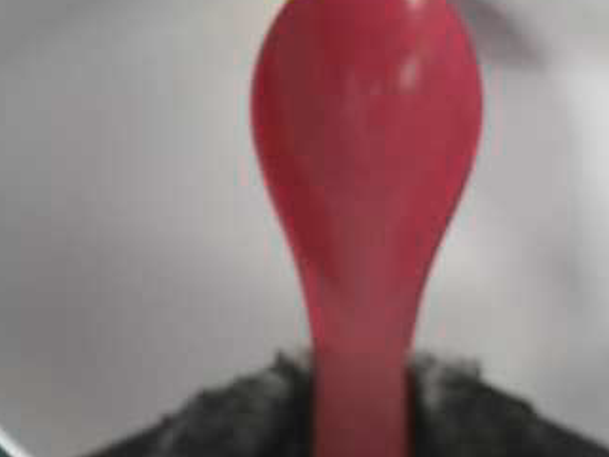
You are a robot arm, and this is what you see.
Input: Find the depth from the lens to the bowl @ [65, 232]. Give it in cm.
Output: 22.7 cm.
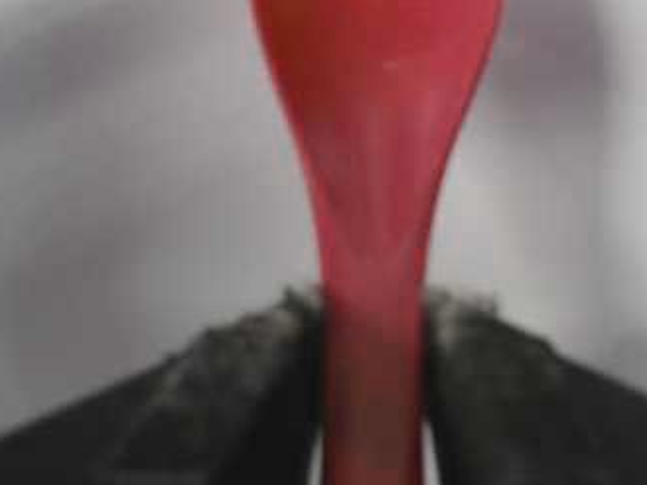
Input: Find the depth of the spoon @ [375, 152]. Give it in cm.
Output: 17.5 cm.
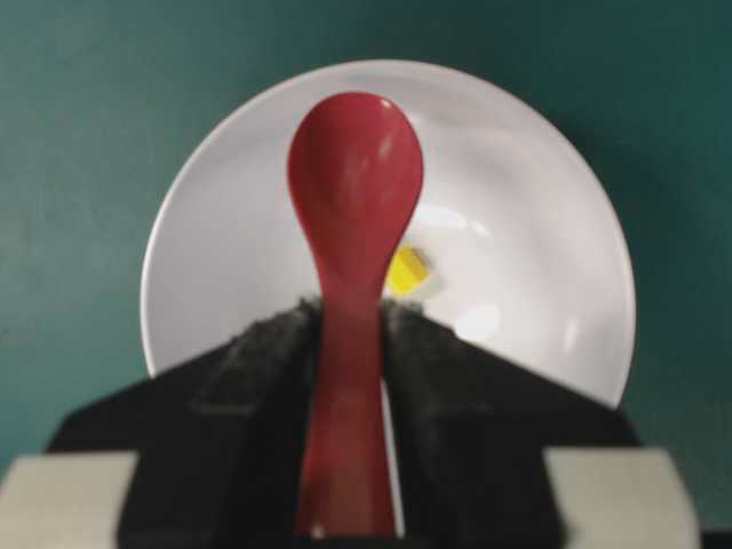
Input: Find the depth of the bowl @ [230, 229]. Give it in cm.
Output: 27.7 cm.
